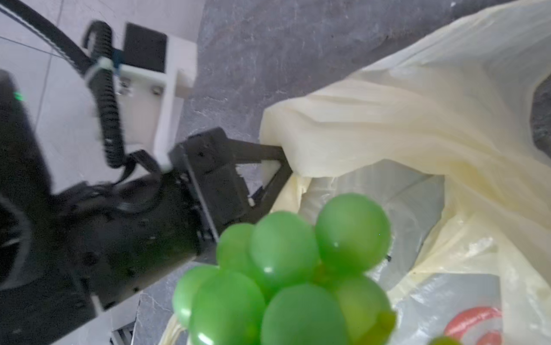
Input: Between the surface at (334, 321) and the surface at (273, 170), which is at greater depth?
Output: the surface at (273, 170)
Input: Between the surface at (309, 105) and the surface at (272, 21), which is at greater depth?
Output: the surface at (272, 21)
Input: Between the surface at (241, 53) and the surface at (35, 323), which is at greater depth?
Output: the surface at (241, 53)
